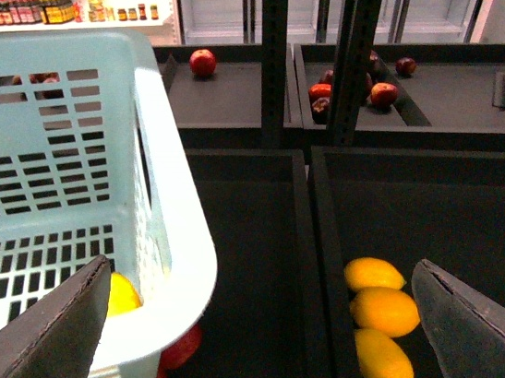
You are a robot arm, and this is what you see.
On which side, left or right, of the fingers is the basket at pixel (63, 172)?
left
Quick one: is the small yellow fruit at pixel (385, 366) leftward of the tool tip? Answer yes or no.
no
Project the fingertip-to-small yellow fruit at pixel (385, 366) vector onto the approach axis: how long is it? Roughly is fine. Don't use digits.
nineteen centimetres
